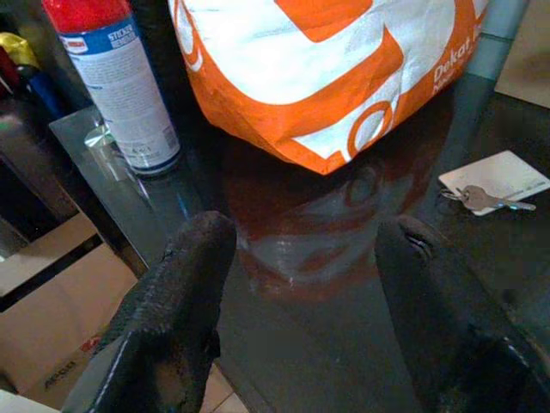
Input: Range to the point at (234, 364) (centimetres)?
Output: Estimated at 24.5 centimetres.
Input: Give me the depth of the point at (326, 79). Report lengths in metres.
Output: About 0.271 metres.
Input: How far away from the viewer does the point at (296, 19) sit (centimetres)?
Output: The point at (296, 19) sits about 24.1 centimetres away.
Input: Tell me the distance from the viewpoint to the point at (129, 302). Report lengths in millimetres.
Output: Roughly 64 millimetres.
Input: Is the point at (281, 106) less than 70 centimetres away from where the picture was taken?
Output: Yep
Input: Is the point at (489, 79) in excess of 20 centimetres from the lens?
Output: Yep
